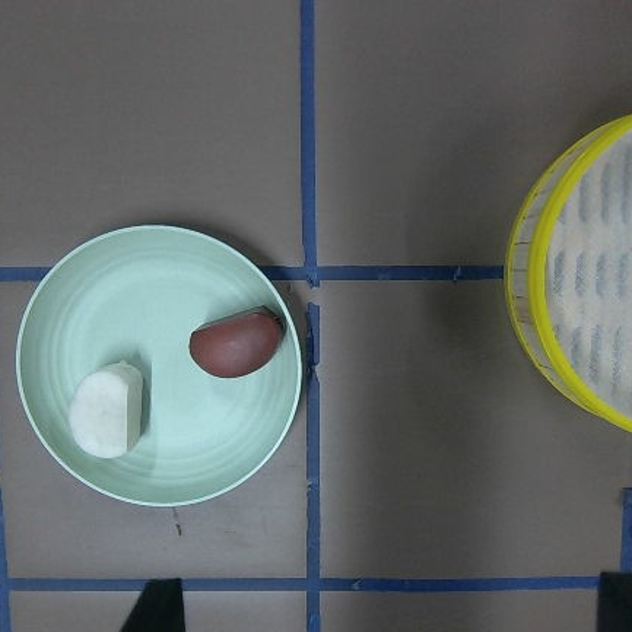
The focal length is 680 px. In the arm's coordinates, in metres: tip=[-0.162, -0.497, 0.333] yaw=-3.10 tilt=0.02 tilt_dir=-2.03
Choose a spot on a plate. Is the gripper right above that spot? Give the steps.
Plate: at (127, 298)
Where the gripper would land: (349, 387)
Offset right in the picture ≈ -0.157 m
Offset up in the picture ≈ 0.069 m
Picture right, in the arm's axes = (cos(yaw), sin(yaw)) = (cos(-3.10), sin(-3.10)) = (-0.999, -0.042)
Picture up, in the arm's axes = (-sin(yaw), cos(yaw)) = (0.042, -0.999)
Move = offset right × picture right + offset up × picture up = -0.157 × (-0.999, -0.042) + 0.069 × (0.042, -0.999) = (0.160, -0.062) m
Goal = tip + move = (-0.162, -0.497) + (0.160, -0.062) = (-0.002, -0.559) m
Distance to move = √(0.160² + (-0.062)²) = 0.172 m
Lined up (within 0.02 m)? 0.172 ≥ 0.02, so no
